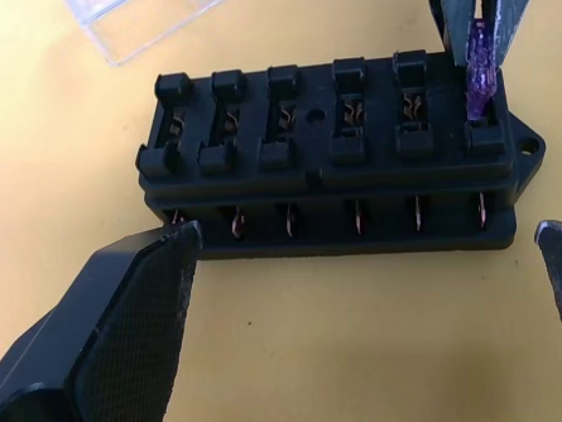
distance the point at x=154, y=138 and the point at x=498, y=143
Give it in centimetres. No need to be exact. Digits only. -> 9
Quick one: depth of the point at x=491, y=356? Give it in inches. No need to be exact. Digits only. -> 4
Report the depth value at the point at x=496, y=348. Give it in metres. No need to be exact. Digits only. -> 0.11
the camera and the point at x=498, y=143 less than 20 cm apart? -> Yes
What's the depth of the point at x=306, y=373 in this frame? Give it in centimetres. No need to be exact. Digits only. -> 12
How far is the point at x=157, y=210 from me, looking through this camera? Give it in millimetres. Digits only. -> 143
